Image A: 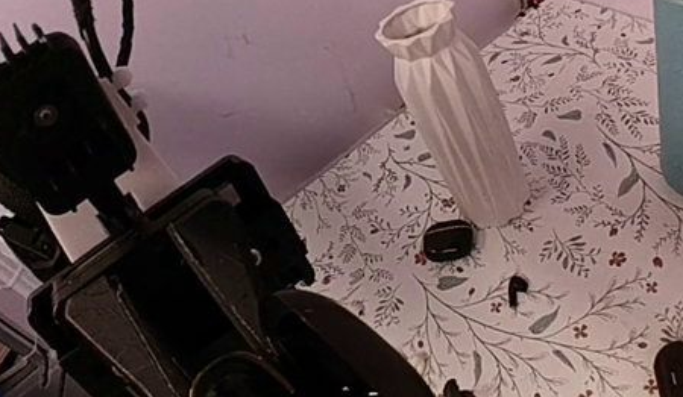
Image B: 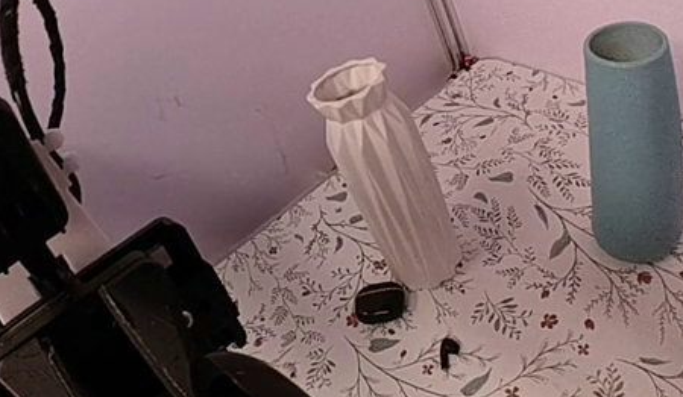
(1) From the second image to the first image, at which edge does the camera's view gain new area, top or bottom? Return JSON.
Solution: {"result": "bottom"}
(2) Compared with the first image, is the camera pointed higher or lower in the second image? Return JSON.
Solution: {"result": "higher"}
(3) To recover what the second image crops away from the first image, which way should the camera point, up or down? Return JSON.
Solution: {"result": "down"}
